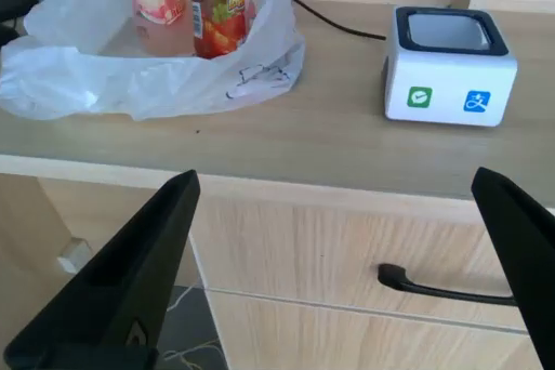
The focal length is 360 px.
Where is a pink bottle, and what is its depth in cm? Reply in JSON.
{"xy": [163, 16], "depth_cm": 36.7}
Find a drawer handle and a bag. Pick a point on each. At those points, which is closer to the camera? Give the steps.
Drawer handle: at (394, 279), depth ≈ 28.4 cm
Bag: at (79, 69), depth ≈ 21.0 cm
Compare the depths: 21.0 < 28.4
Answer: bag
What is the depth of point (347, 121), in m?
0.300
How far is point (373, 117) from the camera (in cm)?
30.6
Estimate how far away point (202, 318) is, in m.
1.121
